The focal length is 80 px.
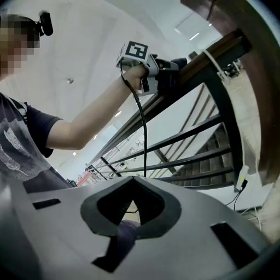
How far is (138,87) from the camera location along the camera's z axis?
23.1 cm

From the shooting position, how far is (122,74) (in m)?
0.202

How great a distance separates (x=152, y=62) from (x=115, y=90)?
0.135 metres

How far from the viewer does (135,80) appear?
0.699ft

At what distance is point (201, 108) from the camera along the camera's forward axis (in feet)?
4.393

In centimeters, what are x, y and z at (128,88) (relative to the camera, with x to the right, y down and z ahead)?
(-3.5, -15.7, 22.8)

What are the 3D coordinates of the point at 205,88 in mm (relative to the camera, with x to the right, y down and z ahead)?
(1176, -897, 1102)

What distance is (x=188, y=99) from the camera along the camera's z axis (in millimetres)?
1389

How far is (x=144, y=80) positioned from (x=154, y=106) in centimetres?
14.0

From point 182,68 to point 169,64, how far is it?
5.7 centimetres

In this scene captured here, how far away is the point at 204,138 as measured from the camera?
1611 millimetres

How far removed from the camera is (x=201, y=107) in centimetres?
132.8

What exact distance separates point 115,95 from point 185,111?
1.733 meters

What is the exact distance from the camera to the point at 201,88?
1.146m

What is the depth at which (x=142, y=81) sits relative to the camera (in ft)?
0.706

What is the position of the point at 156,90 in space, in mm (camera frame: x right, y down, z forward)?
(54, -154, 237)

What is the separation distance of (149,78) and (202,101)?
5.376 ft
